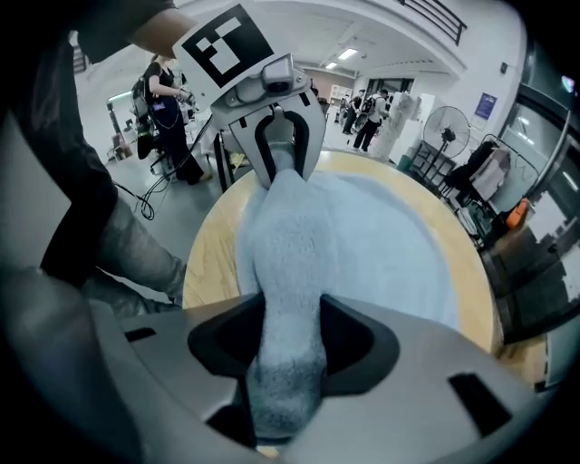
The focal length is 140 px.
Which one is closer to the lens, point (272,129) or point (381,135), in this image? point (272,129)
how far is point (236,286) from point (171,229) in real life about 54.5 in
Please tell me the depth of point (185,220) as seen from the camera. about 42.1 in
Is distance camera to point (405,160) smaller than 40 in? no
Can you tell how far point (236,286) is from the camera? about 4.9 in
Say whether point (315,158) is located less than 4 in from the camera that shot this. no
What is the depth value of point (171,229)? about 39.3 in
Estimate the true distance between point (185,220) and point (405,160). about 144.9 in
